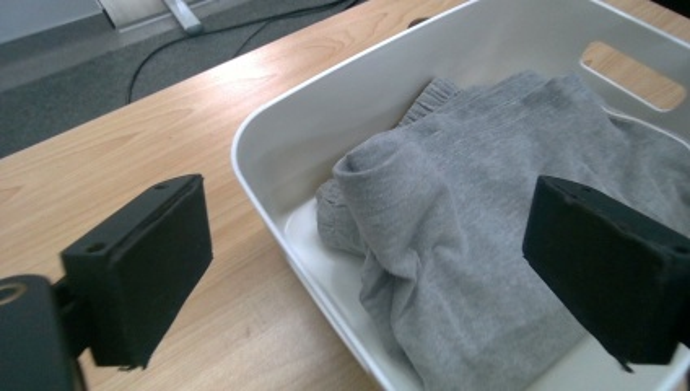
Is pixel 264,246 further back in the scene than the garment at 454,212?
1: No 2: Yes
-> 2
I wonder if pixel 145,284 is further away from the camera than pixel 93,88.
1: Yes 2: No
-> 2
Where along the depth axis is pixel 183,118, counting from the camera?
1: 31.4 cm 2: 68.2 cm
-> 1
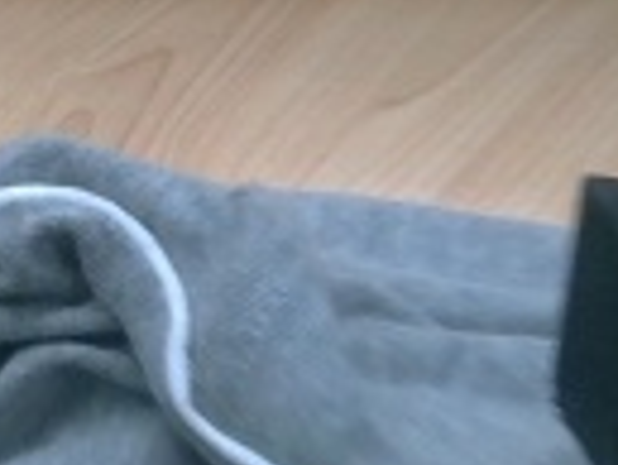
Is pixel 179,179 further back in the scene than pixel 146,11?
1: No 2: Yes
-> 1
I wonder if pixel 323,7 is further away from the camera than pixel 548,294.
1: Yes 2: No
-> 1
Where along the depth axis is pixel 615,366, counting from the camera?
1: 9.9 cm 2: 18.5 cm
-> 1
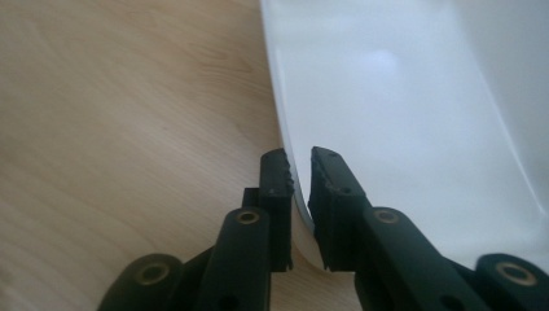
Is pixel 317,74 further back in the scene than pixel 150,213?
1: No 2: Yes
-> 2
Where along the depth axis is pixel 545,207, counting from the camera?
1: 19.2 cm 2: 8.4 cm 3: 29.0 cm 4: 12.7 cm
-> 1
